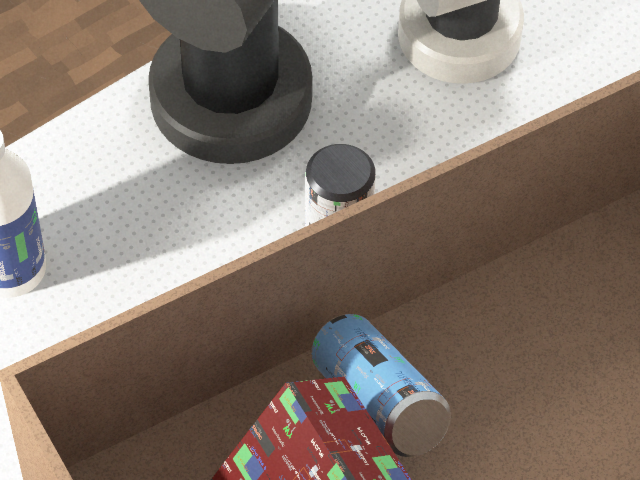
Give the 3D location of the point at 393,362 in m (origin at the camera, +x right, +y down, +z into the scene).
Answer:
(0.053, 0.089, 1.583)

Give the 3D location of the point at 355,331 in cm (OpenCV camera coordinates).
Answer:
(2.6, 6.8, 162.4)

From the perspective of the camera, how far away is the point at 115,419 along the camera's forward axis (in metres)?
1.643

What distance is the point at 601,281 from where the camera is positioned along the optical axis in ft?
5.769

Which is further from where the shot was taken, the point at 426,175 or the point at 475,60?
the point at 475,60

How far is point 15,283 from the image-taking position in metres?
1.731

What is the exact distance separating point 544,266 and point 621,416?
14.6 centimetres

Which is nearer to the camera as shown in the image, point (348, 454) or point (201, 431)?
point (348, 454)

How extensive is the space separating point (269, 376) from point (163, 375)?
11.1 centimetres

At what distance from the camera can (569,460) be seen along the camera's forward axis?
65.81 inches

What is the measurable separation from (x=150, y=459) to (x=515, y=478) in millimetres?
278

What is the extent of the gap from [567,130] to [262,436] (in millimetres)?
344

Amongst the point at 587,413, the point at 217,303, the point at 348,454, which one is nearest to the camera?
the point at 348,454

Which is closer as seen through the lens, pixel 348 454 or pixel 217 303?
pixel 348 454

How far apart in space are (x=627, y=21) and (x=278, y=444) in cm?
59.2

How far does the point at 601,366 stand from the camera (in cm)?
171.6

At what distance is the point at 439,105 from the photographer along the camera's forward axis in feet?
6.084

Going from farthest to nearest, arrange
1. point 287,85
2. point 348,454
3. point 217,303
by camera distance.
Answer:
point 287,85, point 217,303, point 348,454

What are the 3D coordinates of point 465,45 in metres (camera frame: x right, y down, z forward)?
(0.123, -0.164, 1.845)

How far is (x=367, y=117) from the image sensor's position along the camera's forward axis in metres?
1.847

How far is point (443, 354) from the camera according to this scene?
1720mm

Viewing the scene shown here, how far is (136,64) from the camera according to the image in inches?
107.22

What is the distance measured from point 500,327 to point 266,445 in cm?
28.7
